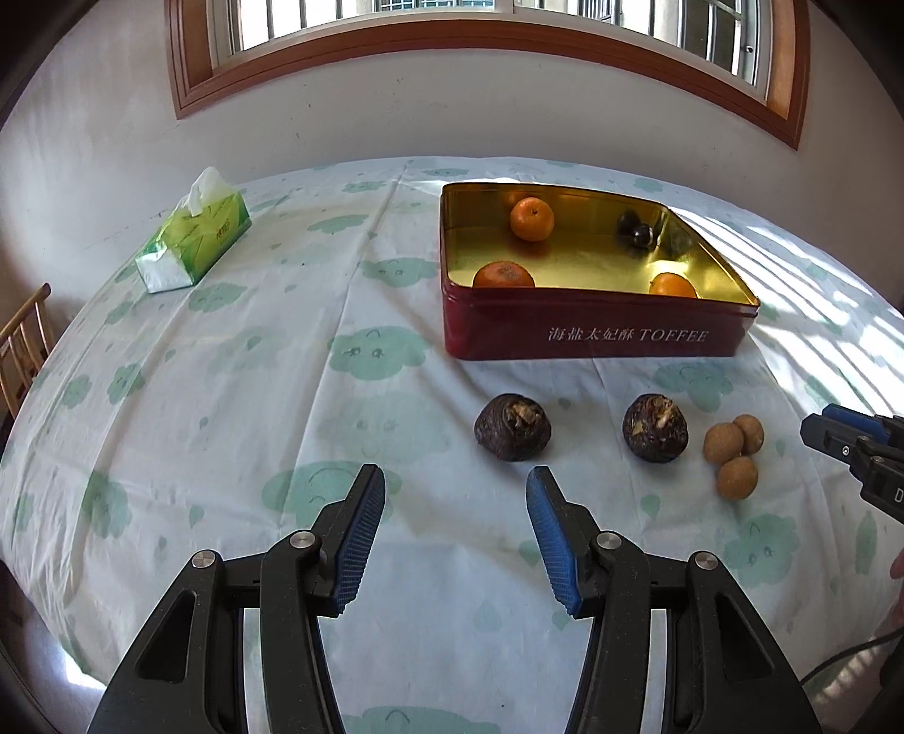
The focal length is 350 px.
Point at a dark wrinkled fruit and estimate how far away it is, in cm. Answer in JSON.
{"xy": [513, 429], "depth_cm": 15.5}
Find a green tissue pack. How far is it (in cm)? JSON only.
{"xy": [208, 220], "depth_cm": 28.7}
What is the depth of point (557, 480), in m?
0.157
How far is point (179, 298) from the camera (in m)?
0.269
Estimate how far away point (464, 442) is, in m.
0.171
